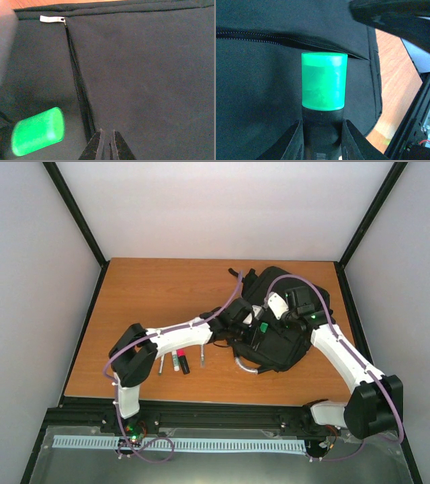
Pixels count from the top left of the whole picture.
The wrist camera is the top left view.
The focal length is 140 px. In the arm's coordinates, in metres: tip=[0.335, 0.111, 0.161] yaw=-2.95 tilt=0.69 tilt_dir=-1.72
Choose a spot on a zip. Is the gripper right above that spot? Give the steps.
Zip: at (78, 88)
Going straight down, the gripper lands at: (90, 129)
Gap right in the picture: about -0.017 m
Gap up in the picture: about 0.046 m
Picture right, in the arm's axes = (cos(yaw), sin(yaw)) = (cos(-2.95), sin(-2.95)) = (-0.982, -0.190)
Picture up, in the arm's axes = (-sin(yaw), cos(yaw)) = (0.190, -0.982)
Move = gap right * picture right + gap up * picture up = -0.017 * (-0.982, -0.190) + 0.046 * (0.190, -0.982) = (0.025, -0.042) m
Target = tip + move = (0.335, 0.111) + (0.025, -0.042) = (0.360, 0.069) m
Length of the move = sqrt(0.025^2 + (-0.042)^2) = 0.049 m
Lined up (within 0.02 m)? 0.049 >= 0.02, so no
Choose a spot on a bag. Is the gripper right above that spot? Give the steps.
Bag: at (153, 73)
Going straight down, the gripper lands at: (90, 129)
Gap right in the picture: about 0.082 m
Gap up in the picture: about 0.072 m
Picture right, in the arm's axes = (cos(yaw), sin(yaw)) = (cos(-2.95), sin(-2.95)) = (-0.982, -0.190)
Picture up, in the arm's axes = (-sin(yaw), cos(yaw)) = (0.190, -0.982)
Move = gap right * picture right + gap up * picture up = 0.082 * (-0.982, -0.190) + 0.072 * (0.190, -0.982) = (-0.067, -0.086) m
Target = tip + move = (0.335, 0.111) + (-0.067, -0.086) = (0.268, 0.025) m
Length of the move = sqrt((-0.067)^2 + (-0.086)^2) = 0.109 m
Lined up (within 0.02 m)? 0.109 >= 0.02, so no
